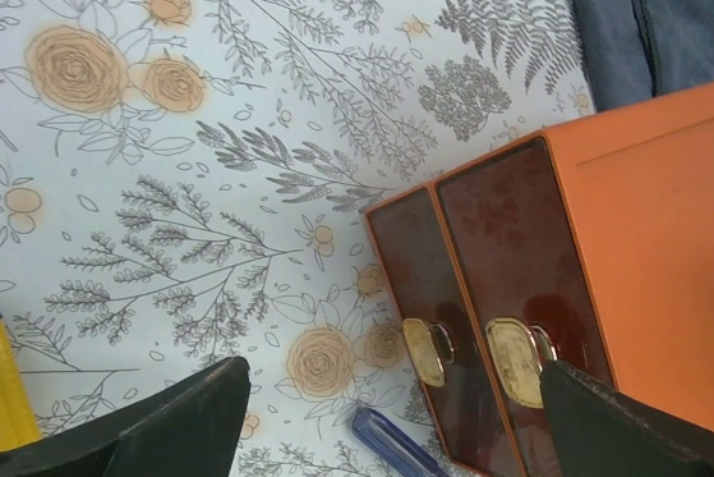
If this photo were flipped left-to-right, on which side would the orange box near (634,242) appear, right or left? left
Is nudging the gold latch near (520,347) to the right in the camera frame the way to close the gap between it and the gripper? no
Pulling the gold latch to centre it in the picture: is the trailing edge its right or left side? right
